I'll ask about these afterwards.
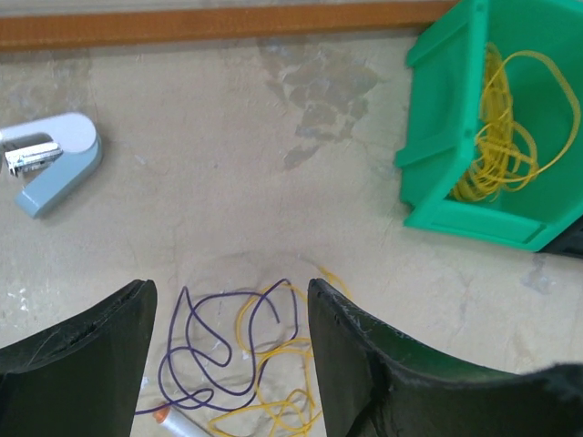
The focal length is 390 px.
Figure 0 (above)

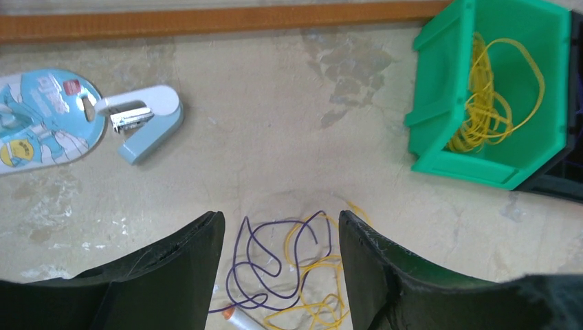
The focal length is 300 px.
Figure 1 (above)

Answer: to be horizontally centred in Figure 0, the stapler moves right.
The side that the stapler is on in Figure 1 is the left.
